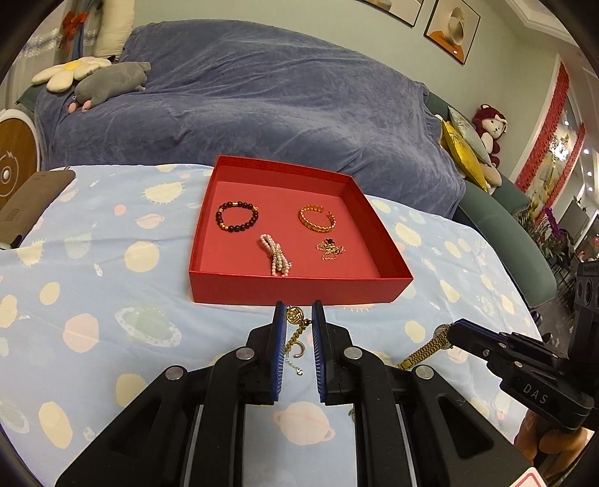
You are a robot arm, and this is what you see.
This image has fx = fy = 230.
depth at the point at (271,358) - 0.079 m
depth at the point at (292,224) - 0.337 m
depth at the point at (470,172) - 1.104 m
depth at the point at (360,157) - 0.852 m
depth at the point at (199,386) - 0.064 m
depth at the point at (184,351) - 0.170 m
